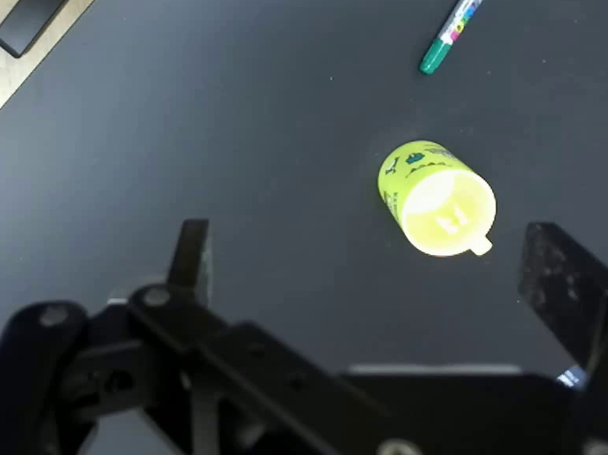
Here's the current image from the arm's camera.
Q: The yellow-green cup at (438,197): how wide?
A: 8.6 cm
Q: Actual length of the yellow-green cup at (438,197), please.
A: 13.4 cm
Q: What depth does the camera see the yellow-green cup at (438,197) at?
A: 60.1 cm
